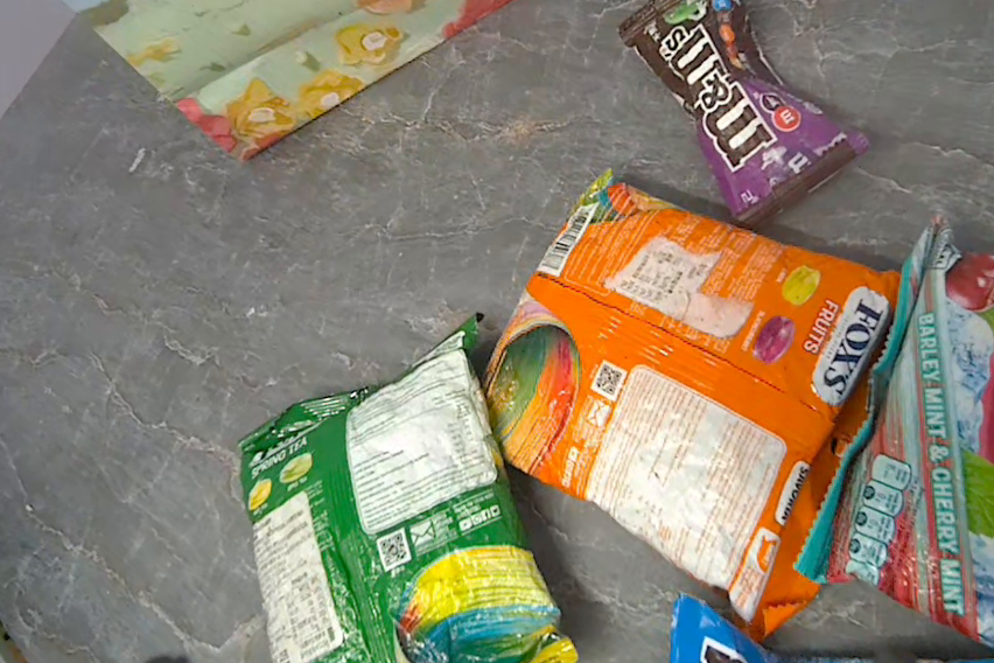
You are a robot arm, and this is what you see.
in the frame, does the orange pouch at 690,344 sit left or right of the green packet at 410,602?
right
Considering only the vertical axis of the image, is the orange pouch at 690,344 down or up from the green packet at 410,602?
up
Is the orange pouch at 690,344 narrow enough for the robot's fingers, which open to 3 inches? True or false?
false
